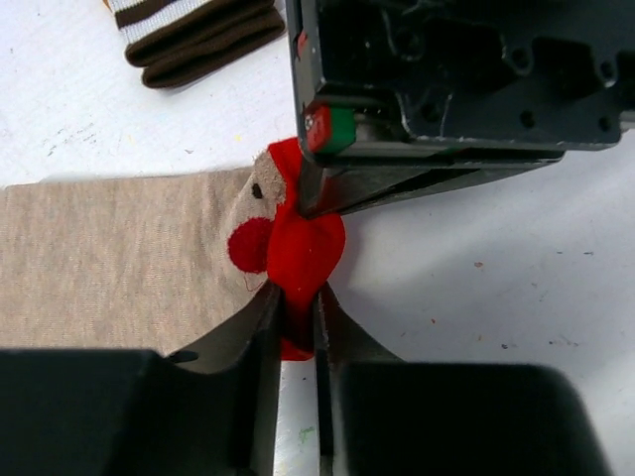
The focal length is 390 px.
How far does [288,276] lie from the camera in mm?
138

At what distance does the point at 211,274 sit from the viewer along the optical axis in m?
0.166

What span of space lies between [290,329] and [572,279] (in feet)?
0.352

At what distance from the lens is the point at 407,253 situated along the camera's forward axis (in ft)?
0.510

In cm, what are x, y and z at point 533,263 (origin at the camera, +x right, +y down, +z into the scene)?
(8.3, 0.9, 14.8)

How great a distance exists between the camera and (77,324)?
172 mm

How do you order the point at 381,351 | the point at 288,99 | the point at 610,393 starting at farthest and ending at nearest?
1. the point at 288,99
2. the point at 610,393
3. the point at 381,351

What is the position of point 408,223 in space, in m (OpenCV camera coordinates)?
(0.037, -0.007, 0.157)

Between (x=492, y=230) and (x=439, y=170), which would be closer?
(x=439, y=170)

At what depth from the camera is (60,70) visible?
0.641 feet

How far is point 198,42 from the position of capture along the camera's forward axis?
0.173 metres

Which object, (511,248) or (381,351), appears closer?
(381,351)

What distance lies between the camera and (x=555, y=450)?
1.17 inches

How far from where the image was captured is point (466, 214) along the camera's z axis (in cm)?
15.4

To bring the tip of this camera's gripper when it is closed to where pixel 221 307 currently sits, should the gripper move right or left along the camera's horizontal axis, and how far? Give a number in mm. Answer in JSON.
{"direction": "left", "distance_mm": 34}

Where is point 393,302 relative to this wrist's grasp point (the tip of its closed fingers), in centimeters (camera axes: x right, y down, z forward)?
(3.6, 0.7, 0.4)

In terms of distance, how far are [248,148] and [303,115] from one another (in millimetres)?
114

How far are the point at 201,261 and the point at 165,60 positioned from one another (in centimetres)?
9.0

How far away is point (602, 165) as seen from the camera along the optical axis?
14.9 cm

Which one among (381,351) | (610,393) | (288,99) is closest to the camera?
(381,351)

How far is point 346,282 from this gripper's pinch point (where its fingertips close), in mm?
20

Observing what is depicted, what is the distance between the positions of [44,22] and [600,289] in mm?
288

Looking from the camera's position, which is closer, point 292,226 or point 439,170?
point 439,170

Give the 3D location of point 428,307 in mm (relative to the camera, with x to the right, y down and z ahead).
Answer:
(44, 26, 151)

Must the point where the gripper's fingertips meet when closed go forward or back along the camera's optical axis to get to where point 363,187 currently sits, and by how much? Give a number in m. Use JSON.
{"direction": "back", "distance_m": 0.054}

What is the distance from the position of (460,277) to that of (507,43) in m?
0.107

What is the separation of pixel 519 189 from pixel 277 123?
0.343 feet
